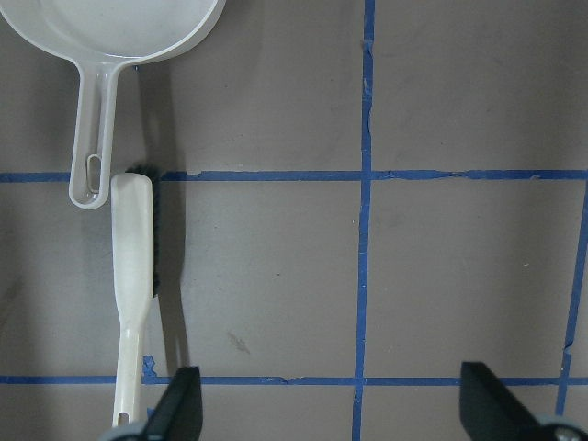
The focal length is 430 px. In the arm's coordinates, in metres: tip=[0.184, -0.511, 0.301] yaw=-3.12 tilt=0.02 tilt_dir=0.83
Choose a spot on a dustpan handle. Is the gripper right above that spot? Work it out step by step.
Dustpan handle: at (96, 103)
Going straight down, the gripper lands at: (312, 237)
Error right in the picture ≈ -0.188 m
Error up in the picture ≈ 0.136 m
Picture right, in the arm's axes = (cos(yaw), sin(yaw)) = (cos(-3.12), sin(-3.12)) = (-1.000, -0.022)
Picture up, in the arm's axes = (-sin(yaw), cos(yaw)) = (0.022, -1.000)
Move = error right * picture right + error up * picture up = -0.188 * (-1.000, -0.022) + 0.136 * (0.022, -1.000) = (0.191, -0.132) m
New position = tip + move = (0.184, -0.511) + (0.191, -0.132) = (0.375, -0.643) m
Length of the move = sqrt(0.191^2 + (-0.132)^2) = 0.232 m
Lined up (within 0.02 m)? 0.232 >= 0.02, so no
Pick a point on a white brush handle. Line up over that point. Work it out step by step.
White brush handle: at (131, 188)
Going straight down, the gripper lands at: (312, 237)
Error right in the picture ≈ -0.170 m
Error up in the picture ≈ 0.060 m
Picture right, in the arm's axes = (cos(yaw), sin(yaw)) = (cos(-3.12), sin(-3.12)) = (-1.000, -0.022)
Picture up, in the arm's axes = (-sin(yaw), cos(yaw)) = (0.022, -1.000)
Move = error right * picture right + error up * picture up = -0.170 * (-1.000, -0.022) + 0.060 * (0.022, -1.000) = (0.171, -0.056) m
New position = tip + move = (0.184, -0.511) + (0.171, -0.056) = (0.355, -0.567) m
Length of the move = sqrt(0.171^2 + (-0.056)^2) = 0.180 m
Already lined up (within 0.02 m)? 0.180 >= 0.02, so no
